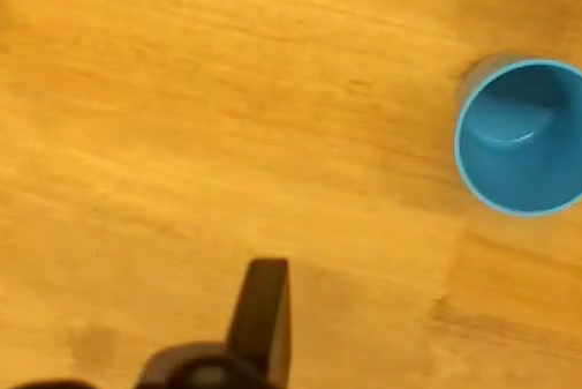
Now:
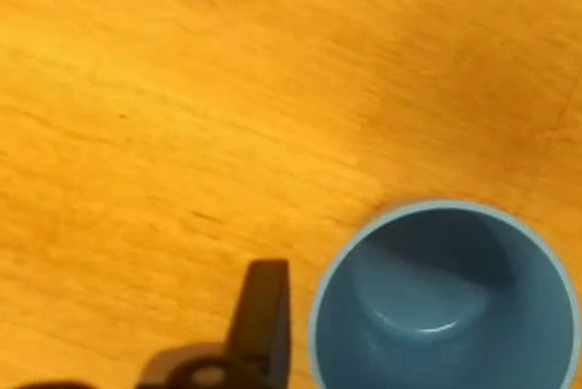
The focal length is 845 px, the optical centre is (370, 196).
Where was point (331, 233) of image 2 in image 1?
[444, 85]
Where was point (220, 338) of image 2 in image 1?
[377, 161]
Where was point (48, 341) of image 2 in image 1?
[266, 174]
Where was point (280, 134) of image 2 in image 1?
[405, 22]
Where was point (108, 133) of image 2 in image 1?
[292, 34]
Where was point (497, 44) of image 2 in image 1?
out of view
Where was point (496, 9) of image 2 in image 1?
out of view
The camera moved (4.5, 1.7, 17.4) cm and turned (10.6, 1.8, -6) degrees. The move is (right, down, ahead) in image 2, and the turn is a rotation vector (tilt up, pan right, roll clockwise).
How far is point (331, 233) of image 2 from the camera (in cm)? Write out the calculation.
In image 1: (444, 85)
Lens distortion: small
Without the rotation = (444, 85) rotated by (-10.6, -1.8, 6) degrees = (420, 249)
Parallax in x = 420 − 331 = 89 px
Pixels from centre = 420 − 370 = 50 px
Depth = (focal length × move right − pixels from centre × move ahead) / parallax = (845 × 4.5 − 50 × 17.4) / 89 = (3802.5 − 870) / 89 = 2932.5 / 89 = 32.9 cm
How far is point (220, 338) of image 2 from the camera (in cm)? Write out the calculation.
In image 1: (377, 161)
Lens distortion: small
Without the rotation = (377, 161) rotated by (-10.6, -1.8, 6) degrees = (346, 317)
Parallax in x = 346 − 220 = 126 px
Pixels from centre = 346 − 370 = -24 px
Depth = (focal length × move right − pixels from centre × move ahead) / parallax = (845 × 4.5 − (-24) × 17.4) / 126 = (3802.5 − (-417.6)) / 126 = 4220.1 / 126 = 33.5 cm
